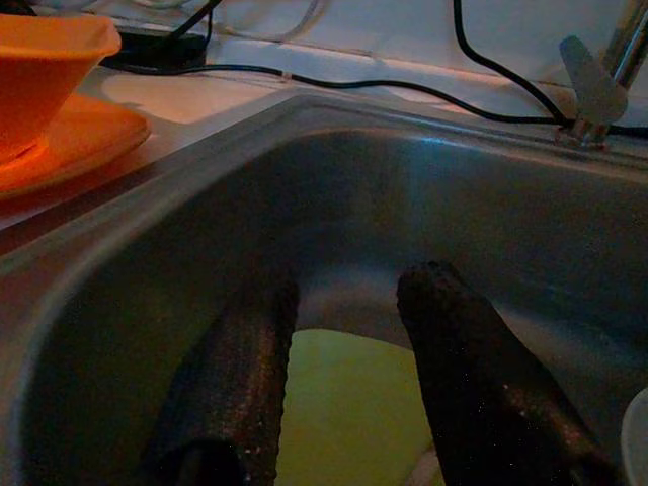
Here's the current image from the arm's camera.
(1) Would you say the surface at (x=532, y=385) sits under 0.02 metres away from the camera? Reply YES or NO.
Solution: NO
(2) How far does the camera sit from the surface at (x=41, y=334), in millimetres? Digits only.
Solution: 124
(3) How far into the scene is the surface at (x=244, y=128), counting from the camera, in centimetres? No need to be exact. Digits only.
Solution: 30
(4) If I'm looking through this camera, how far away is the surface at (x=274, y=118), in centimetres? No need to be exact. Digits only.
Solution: 33
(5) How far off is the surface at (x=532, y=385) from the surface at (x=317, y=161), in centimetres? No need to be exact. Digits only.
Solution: 28
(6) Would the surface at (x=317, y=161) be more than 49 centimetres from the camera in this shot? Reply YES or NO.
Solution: NO
